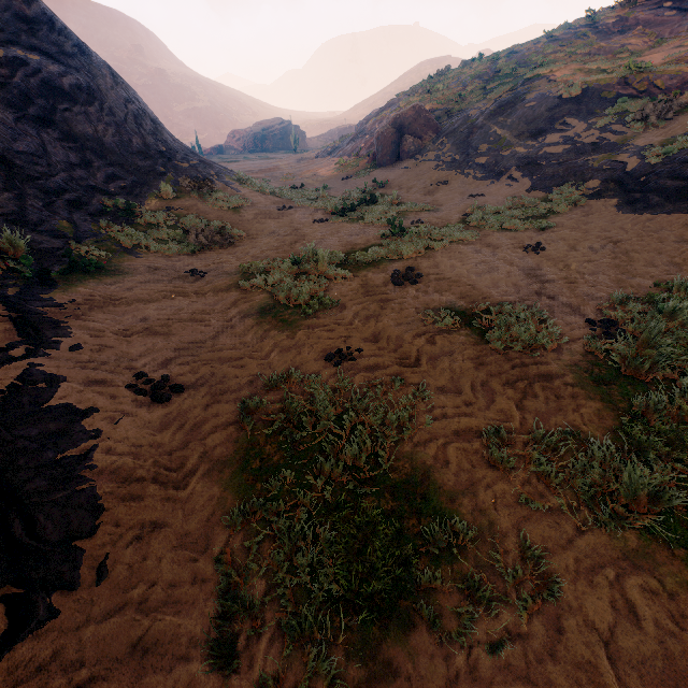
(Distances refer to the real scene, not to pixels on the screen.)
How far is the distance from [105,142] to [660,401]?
1551 cm

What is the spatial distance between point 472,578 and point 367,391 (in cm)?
196

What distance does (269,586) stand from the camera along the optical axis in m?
2.26

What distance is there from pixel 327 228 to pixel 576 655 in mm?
10215

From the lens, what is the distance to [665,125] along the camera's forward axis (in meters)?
10.4

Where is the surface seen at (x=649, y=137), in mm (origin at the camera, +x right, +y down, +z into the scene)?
(9189, -6218, 10336)

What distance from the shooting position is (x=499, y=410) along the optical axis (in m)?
3.50

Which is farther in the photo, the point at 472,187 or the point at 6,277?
the point at 472,187

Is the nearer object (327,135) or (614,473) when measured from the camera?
(614,473)

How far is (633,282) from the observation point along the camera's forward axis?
593 cm

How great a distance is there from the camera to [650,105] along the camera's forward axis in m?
10.8

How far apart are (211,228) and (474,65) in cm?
2784

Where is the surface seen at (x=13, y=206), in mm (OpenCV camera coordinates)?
(-6989, -2898, 7273)

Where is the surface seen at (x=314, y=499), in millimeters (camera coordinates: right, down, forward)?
(-239, 1255, 2779)

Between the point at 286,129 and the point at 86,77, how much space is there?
58169mm

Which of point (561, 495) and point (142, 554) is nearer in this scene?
point (142, 554)

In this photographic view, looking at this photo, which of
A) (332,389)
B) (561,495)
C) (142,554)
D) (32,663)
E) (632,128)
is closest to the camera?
(32,663)

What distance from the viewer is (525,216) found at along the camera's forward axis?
32.0 ft

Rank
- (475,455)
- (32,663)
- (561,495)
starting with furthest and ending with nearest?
(475,455) > (561,495) > (32,663)

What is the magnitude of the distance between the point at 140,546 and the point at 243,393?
1762 mm

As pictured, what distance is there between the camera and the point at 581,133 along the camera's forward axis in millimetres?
12180

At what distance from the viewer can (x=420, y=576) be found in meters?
2.20

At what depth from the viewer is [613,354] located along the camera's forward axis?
4074 millimetres
